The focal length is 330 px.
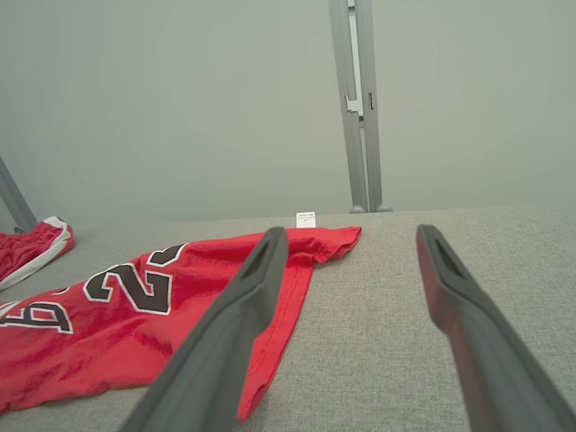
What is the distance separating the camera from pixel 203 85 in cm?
76.2

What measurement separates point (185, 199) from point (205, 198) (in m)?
0.06

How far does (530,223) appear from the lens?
369 mm

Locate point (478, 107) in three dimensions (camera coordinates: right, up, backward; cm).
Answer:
(39.7, 22.8, -61.7)

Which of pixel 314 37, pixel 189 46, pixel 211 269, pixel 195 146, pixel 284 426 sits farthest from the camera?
pixel 195 146

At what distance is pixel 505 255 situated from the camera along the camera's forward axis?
321mm

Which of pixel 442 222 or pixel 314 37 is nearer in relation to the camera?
pixel 442 222

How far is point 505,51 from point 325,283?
1.933 ft

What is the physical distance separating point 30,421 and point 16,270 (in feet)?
0.93

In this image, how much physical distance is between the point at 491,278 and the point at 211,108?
689 millimetres

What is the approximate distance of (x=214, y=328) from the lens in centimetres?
7.6

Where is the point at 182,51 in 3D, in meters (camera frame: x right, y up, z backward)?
(-0.229, 0.360, -0.741)

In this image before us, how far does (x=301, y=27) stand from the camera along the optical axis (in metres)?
0.65

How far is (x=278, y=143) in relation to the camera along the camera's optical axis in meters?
0.78

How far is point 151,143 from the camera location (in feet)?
2.85

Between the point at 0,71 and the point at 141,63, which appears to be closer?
the point at 141,63

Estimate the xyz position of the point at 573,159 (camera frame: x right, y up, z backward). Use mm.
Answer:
(614, 123, -602)

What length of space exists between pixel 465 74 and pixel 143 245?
0.66m

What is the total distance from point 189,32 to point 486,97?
0.64 metres

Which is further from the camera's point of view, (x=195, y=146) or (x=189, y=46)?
(x=195, y=146)

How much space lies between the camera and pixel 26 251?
513mm

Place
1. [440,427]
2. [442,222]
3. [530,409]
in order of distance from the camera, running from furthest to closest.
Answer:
[442,222] > [440,427] > [530,409]

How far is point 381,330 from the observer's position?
0.885ft
